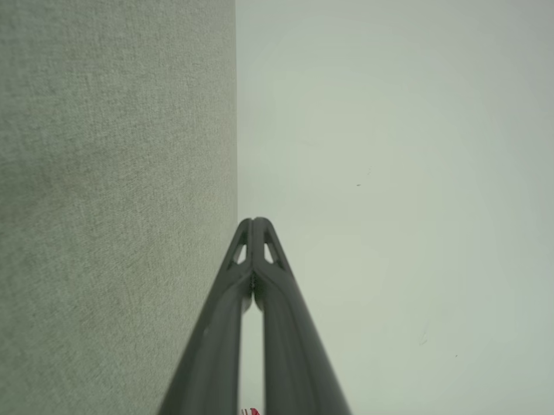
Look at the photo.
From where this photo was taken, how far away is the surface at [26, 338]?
9.0 centimeters.
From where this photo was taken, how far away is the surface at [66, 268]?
10.6 centimeters.
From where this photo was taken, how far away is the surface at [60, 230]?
10.1 centimeters.
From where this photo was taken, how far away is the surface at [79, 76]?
10.4 centimeters.
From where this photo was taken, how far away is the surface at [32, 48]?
8.7 centimeters.
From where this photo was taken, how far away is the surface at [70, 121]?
10.2 centimeters.
